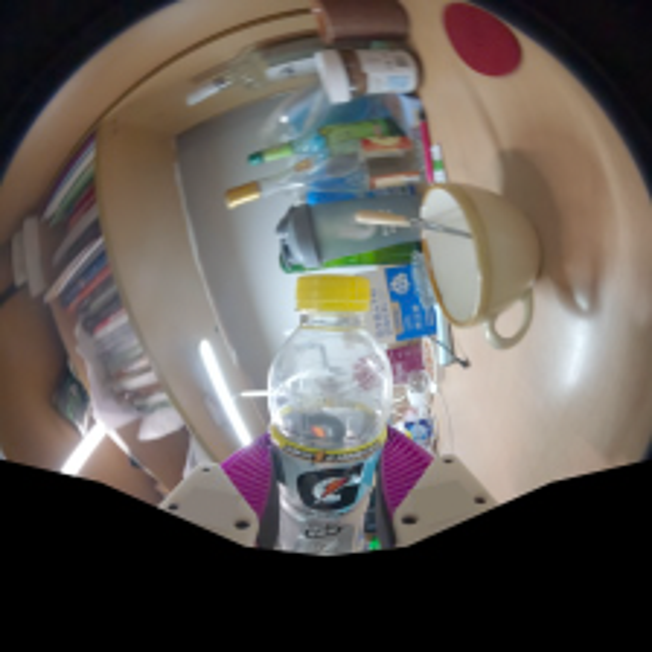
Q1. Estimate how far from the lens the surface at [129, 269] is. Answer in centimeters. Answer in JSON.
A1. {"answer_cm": 30.1}

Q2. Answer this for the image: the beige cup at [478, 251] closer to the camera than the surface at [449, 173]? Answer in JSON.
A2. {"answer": true}

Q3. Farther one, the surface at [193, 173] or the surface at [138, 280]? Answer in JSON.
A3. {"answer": "surface at [193, 173]"}

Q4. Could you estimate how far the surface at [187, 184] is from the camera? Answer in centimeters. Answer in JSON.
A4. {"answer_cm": 56.3}

